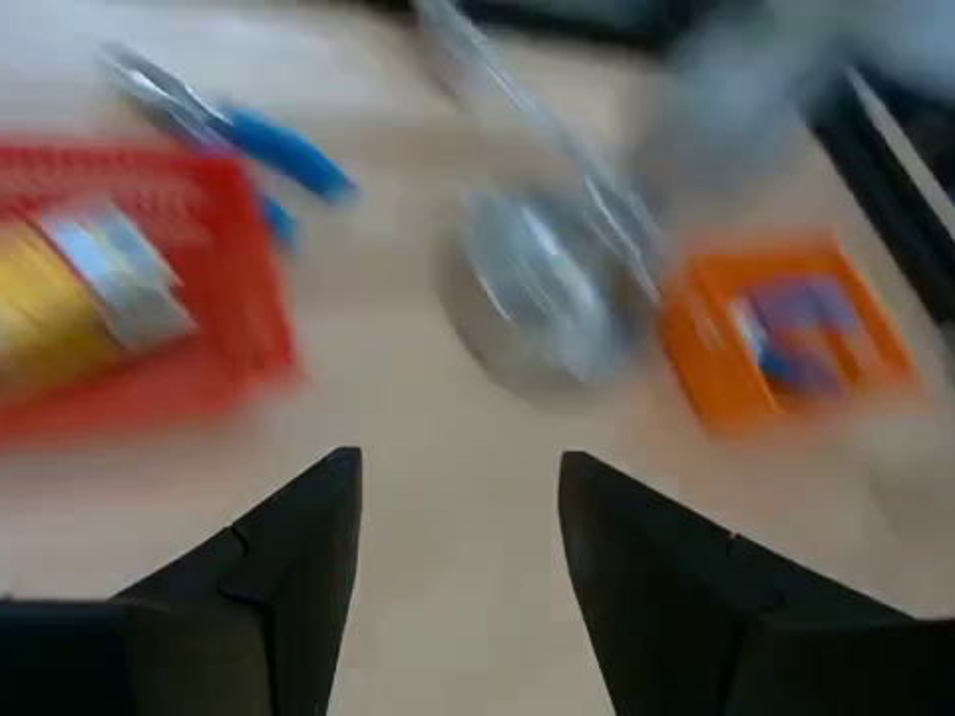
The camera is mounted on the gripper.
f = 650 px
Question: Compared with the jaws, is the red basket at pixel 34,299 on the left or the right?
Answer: Easy: left.

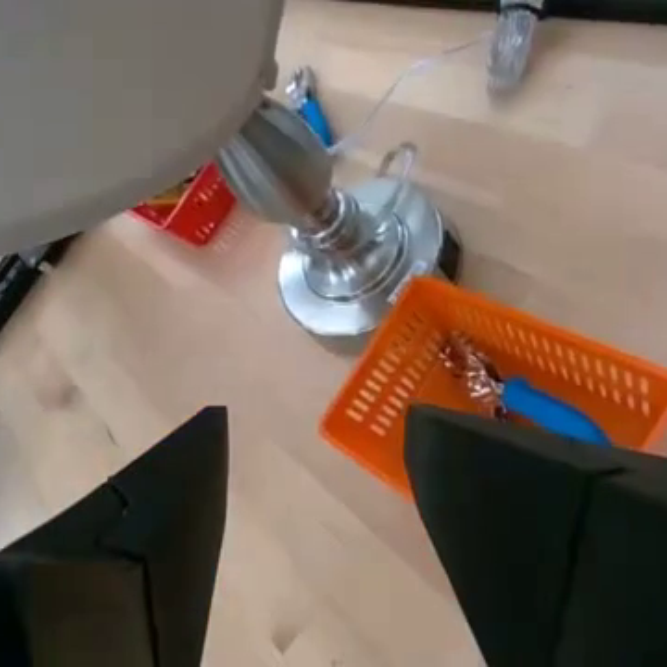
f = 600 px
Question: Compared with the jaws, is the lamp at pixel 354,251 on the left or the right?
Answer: Easy: right.

